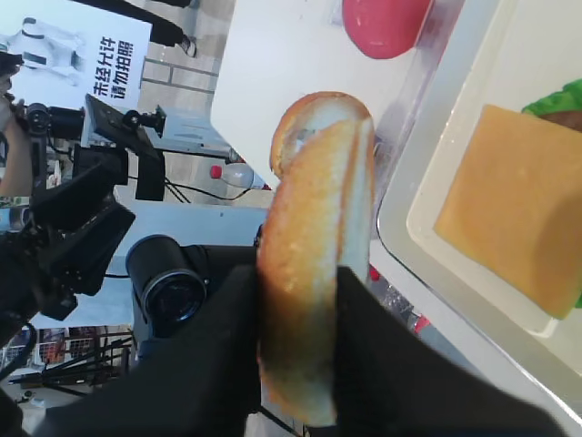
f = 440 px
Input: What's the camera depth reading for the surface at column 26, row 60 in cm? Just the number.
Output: 231.4
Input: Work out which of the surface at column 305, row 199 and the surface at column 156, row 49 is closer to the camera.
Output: surface at column 305, row 199
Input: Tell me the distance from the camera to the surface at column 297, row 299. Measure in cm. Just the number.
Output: 10.7
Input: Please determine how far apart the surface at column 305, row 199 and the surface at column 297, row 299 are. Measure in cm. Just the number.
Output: 2.5
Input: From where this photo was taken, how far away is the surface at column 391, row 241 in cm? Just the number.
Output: 35.7
